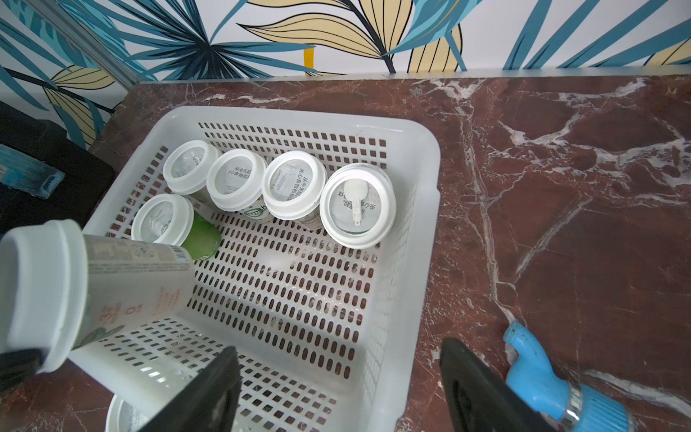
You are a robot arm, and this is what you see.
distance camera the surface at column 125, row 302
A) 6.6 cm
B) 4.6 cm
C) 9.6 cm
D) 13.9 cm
D
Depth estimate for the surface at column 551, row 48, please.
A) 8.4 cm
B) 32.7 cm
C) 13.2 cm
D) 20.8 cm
B
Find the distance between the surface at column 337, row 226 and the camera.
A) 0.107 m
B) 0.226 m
B
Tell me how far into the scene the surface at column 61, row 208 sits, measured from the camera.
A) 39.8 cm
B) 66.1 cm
A
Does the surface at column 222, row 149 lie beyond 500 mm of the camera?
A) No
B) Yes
A
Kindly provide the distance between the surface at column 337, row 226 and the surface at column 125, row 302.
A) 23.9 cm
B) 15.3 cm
B
